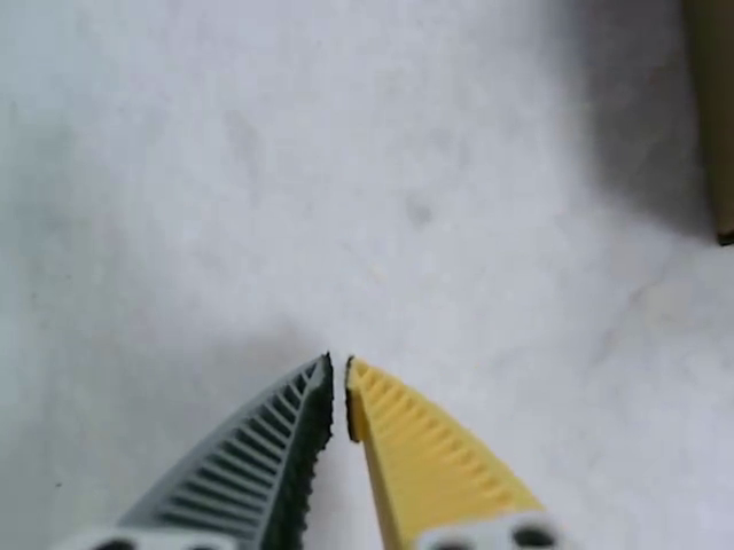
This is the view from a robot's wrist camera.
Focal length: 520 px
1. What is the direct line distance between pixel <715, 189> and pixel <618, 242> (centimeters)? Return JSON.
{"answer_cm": 3.1}
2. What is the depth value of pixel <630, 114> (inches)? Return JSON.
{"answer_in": 6.1}
